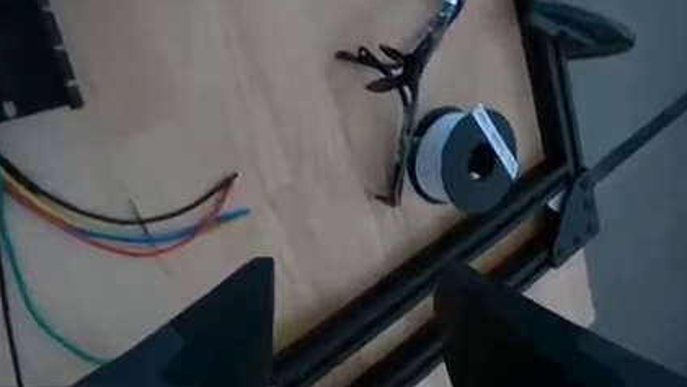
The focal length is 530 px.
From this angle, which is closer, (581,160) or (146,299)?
(146,299)

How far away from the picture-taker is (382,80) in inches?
13.02

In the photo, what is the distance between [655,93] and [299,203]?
86.08 inches

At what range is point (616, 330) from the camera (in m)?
2.245

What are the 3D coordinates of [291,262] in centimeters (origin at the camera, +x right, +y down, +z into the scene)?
(-3.2, 4.1, 32.1)

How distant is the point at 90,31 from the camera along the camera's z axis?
0.237 m

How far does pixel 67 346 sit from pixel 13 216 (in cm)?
7.1

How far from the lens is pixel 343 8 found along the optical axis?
1.024 ft

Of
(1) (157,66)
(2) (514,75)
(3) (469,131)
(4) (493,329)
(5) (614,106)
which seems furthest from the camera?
(5) (614,106)

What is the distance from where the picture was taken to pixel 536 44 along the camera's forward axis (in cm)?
40.0

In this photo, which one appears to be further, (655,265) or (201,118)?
(655,265)

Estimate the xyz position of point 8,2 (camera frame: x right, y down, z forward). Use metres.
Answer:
(-0.141, -0.080, 0.210)

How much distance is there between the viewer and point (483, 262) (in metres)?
0.406

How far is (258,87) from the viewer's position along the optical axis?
290 millimetres

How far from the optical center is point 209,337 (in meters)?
0.069

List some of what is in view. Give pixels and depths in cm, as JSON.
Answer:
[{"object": "white spool", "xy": [462, 152], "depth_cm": 34.2}]

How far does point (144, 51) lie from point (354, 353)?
0.216 m

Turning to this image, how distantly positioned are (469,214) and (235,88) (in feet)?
0.668
